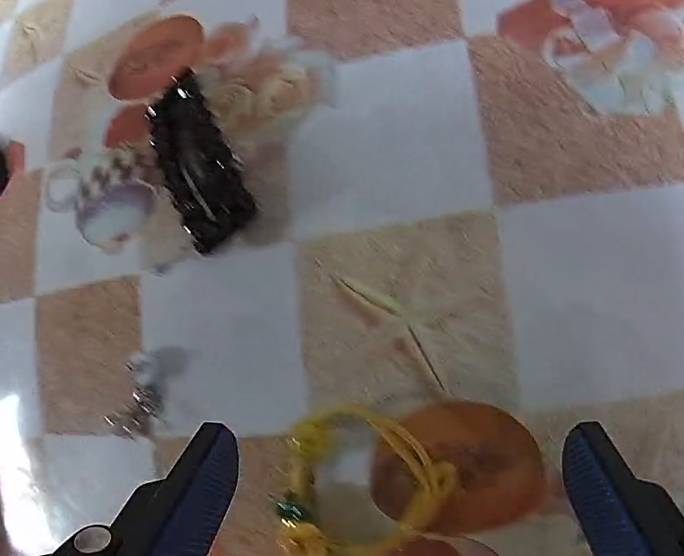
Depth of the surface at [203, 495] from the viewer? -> 9.6 centimetres.
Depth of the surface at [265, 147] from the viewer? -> 18.8 centimetres.
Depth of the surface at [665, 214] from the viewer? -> 14.0 centimetres.
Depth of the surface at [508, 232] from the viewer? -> 15.6 centimetres.
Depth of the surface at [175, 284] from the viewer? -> 19.1 centimetres.
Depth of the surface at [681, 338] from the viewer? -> 13.4 centimetres.
